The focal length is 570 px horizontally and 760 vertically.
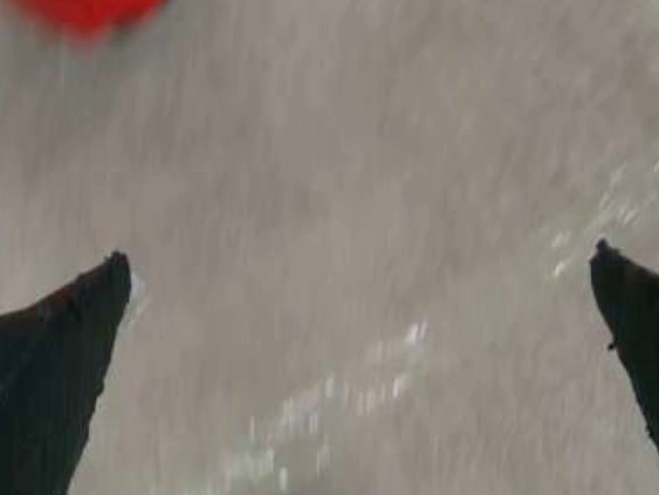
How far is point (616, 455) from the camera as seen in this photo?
1.339 ft

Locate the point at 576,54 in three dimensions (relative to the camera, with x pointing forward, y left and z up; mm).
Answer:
(470, -200, 117)

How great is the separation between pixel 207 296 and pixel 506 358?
22.4 cm

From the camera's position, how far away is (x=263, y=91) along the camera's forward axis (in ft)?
1.508

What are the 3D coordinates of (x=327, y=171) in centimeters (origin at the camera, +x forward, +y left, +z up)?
(44.7, 0.2, 4.4)

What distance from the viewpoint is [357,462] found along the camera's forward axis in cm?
40.4

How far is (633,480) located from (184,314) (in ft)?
1.107

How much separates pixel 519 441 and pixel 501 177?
151 millimetres

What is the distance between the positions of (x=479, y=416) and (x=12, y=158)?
38.7 cm

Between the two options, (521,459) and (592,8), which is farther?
(592,8)

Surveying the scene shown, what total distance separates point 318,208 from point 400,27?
13.5 centimetres

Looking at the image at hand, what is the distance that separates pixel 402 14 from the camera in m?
0.475

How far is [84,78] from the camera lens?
0.459 m

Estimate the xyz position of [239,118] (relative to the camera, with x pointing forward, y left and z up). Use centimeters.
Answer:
(45.5, 7.2, 7.7)

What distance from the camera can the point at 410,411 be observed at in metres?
0.412

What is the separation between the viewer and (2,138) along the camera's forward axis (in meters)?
0.447

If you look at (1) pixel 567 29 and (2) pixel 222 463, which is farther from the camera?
(1) pixel 567 29

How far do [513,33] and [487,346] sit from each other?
0.643 ft

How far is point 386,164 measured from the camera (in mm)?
449

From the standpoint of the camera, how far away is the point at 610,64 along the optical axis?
468 mm
